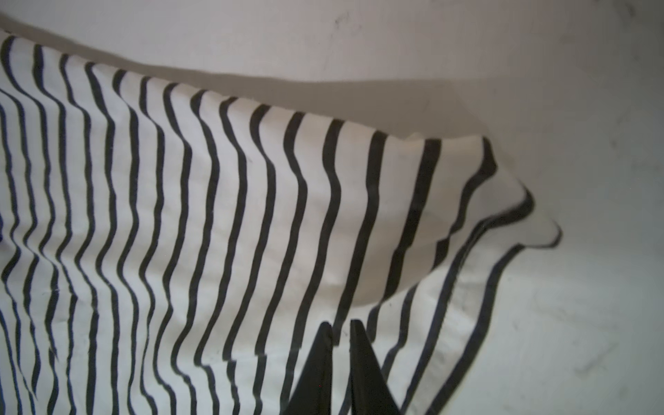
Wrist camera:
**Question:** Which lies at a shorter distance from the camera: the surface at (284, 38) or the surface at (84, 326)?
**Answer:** surface at (284, 38)

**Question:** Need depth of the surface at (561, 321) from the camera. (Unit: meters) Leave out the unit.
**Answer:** 0.110

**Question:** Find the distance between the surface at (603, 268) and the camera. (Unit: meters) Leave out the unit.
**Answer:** 0.102

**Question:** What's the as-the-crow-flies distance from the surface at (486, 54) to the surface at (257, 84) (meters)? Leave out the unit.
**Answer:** 0.104

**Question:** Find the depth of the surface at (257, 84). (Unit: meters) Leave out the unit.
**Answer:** 0.116

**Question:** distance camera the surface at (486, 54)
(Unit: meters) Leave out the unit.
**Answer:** 0.096

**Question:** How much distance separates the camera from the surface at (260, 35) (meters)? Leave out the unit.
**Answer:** 0.112

